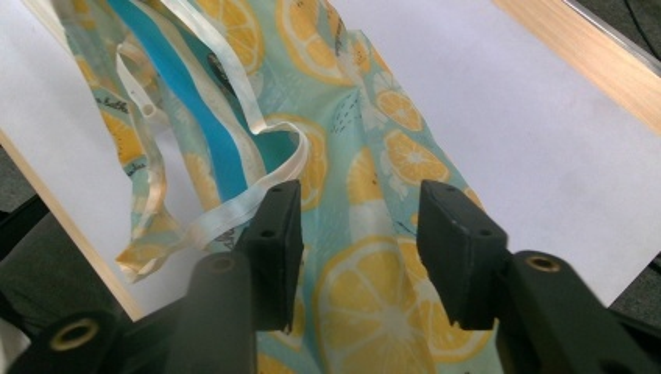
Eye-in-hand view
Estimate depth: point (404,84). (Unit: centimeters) 36.4
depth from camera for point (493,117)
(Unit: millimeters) 352
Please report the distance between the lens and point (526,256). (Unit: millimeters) 70
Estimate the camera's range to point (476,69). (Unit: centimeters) 36.1
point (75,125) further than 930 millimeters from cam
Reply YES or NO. NO
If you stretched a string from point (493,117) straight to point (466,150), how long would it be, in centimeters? 4.5
